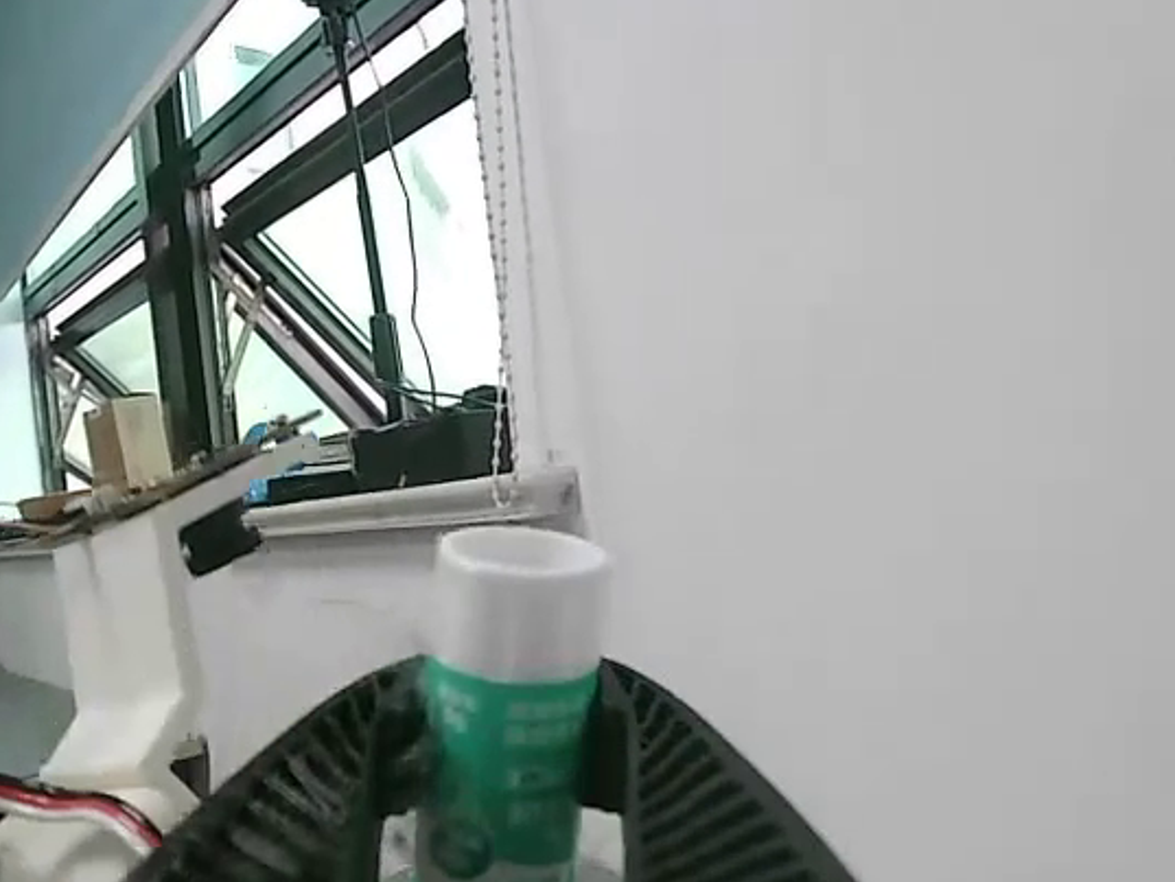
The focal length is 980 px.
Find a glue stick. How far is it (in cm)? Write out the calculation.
Location: (504, 753)
Edge pixels: (431, 763), (579, 775)
Apparent span = √((579 - 431)² + (775 - 763)²) = 148 px
Real span ≈ 1.8 cm
Depth = focal length × real span / apparent span = 980 × 1.8 / 148 = 11.9 cm
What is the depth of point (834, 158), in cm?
48.7
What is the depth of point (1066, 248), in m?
0.412
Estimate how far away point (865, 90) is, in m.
0.473
